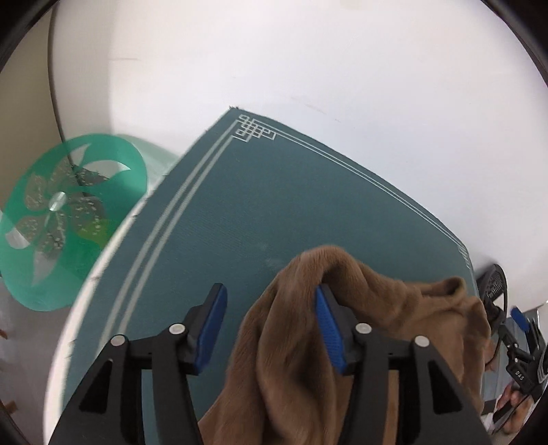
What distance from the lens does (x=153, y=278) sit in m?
0.17

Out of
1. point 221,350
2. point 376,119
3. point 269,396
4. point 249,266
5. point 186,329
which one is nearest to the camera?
point 186,329

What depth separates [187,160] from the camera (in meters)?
0.25

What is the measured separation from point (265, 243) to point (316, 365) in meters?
0.14

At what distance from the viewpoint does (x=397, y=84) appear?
21.5cm

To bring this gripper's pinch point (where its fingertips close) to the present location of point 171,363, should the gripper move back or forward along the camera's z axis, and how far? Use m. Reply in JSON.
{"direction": "back", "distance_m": 0.074}

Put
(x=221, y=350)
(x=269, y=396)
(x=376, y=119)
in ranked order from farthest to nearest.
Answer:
(x=376, y=119) > (x=221, y=350) > (x=269, y=396)

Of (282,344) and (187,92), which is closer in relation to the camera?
(282,344)

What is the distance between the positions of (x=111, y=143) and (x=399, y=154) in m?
0.65

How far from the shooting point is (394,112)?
0.26 m

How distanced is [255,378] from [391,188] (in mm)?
437

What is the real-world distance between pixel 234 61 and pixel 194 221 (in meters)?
0.26

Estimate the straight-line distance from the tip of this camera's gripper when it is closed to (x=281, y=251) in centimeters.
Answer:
10.0

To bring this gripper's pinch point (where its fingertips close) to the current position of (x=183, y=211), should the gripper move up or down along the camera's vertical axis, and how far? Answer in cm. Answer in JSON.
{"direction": "up", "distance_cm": 6.1}

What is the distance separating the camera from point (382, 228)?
0.32m

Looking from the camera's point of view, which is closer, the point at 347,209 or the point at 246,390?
the point at 246,390

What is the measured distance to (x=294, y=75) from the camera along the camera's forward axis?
251mm

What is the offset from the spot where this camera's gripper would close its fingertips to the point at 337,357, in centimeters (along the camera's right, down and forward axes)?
(2.6, 1.4, -5.9)

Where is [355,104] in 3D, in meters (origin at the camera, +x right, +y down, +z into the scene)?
(0.131, -0.209, 0.270)

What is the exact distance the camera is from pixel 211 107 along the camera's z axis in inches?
12.48

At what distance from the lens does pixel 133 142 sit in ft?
1.30

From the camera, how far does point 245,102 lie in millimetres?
301

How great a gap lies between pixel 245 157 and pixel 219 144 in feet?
0.15

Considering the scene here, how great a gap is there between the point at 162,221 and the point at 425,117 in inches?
16.29

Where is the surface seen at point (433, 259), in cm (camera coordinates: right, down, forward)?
(33.8, 5.0, 34.8)
